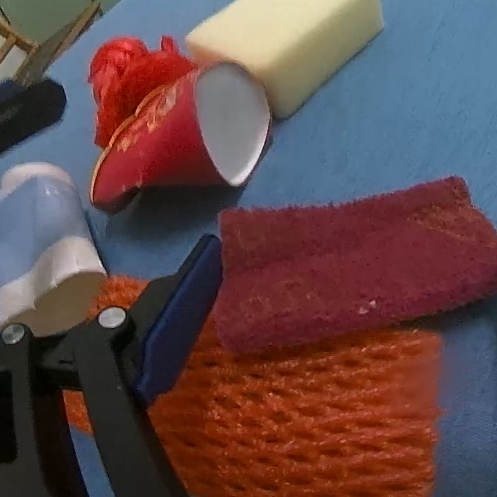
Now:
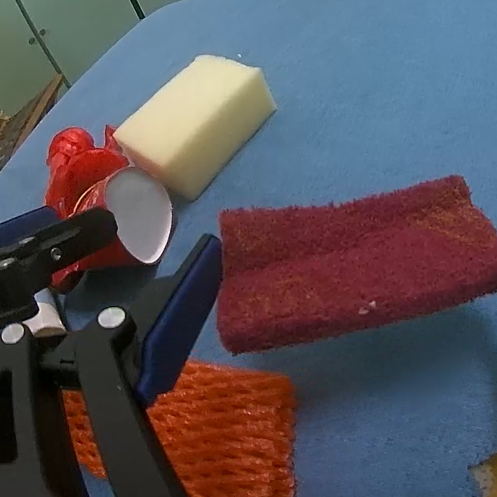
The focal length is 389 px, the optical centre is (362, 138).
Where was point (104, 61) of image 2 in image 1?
out of view
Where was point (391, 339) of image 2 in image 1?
out of view
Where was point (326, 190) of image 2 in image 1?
[458, 118]
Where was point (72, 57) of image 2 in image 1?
out of view
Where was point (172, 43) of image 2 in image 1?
out of view
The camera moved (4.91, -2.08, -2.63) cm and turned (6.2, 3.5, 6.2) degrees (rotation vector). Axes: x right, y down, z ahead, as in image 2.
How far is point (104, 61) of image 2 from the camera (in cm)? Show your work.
Same point in image 1: out of view, so can't triangulate
Depth ≈ 43.1 cm
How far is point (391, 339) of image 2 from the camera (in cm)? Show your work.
Same point in image 1: out of view, so can't triangulate
Depth ≈ 13.1 cm
